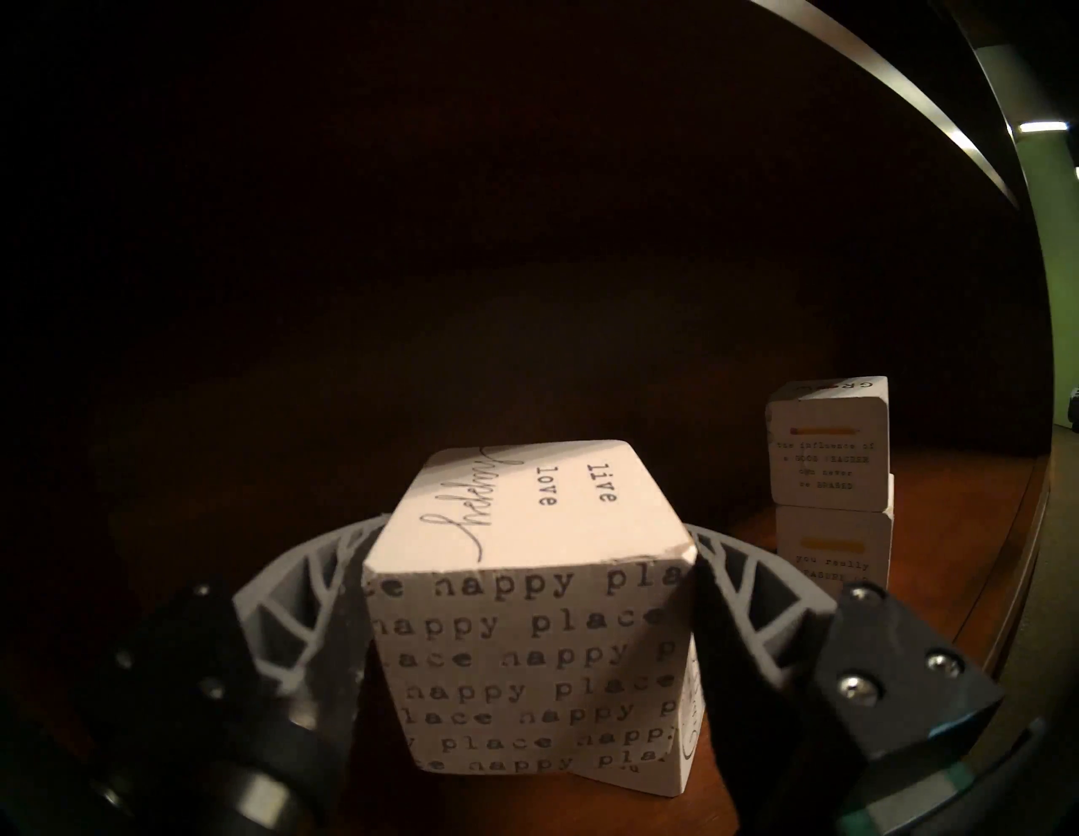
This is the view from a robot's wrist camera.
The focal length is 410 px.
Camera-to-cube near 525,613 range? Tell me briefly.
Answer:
Approximately 8.6 centimeters.
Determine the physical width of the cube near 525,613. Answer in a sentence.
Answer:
My estimate is 7.0 centimeters.
